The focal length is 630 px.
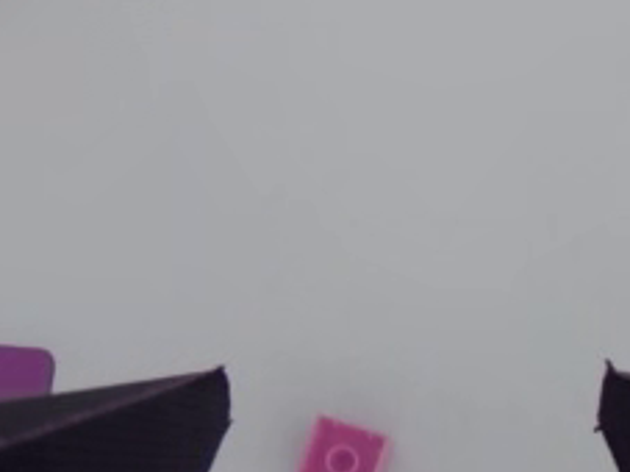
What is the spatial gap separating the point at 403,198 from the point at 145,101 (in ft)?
0.622

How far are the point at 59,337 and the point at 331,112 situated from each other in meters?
0.201

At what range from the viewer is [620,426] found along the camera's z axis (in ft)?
0.303

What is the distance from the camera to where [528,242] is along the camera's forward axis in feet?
0.961

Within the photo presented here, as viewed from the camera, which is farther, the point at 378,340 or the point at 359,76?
the point at 359,76

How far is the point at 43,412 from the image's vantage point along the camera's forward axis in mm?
69

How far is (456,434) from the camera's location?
0.852 feet

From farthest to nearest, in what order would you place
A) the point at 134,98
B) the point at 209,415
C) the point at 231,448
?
the point at 134,98 → the point at 231,448 → the point at 209,415

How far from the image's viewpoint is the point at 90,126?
0.401 meters

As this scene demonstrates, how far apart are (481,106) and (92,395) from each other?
0.299 metres

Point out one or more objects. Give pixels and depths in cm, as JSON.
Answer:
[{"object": "magenta brick", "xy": [345, 459], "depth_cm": 24.7}]

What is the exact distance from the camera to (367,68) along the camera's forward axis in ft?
1.209

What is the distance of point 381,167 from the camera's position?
33.2cm

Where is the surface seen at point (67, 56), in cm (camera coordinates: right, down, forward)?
(-19.4, -13.4, 44.6)

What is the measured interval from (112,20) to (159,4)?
4.1 cm

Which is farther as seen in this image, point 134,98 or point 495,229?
point 134,98

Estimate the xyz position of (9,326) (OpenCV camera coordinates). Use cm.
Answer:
(-18.4, 5.3, 34.3)

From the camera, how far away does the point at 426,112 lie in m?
0.343
